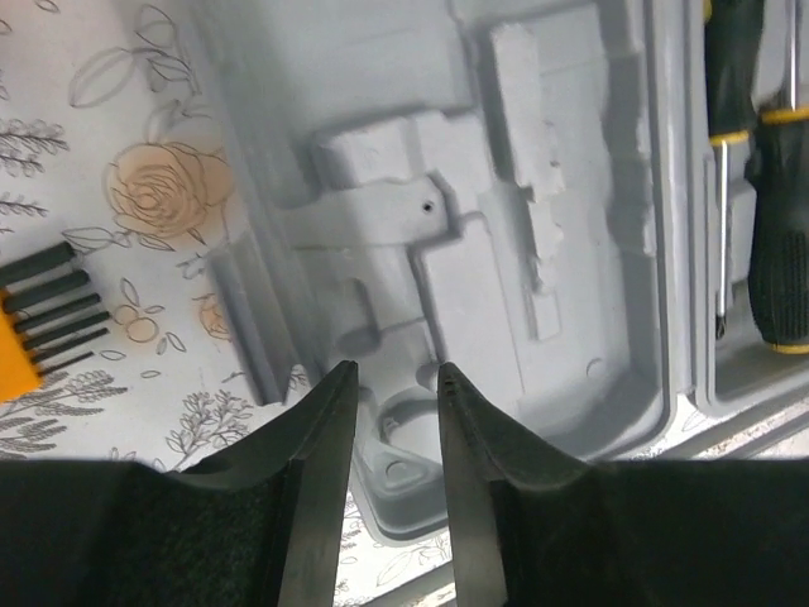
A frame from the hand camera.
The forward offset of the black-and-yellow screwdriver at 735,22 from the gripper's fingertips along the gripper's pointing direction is 7.1 cm.
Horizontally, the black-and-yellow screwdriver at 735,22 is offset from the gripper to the right.
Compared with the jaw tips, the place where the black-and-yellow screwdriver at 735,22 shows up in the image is higher.
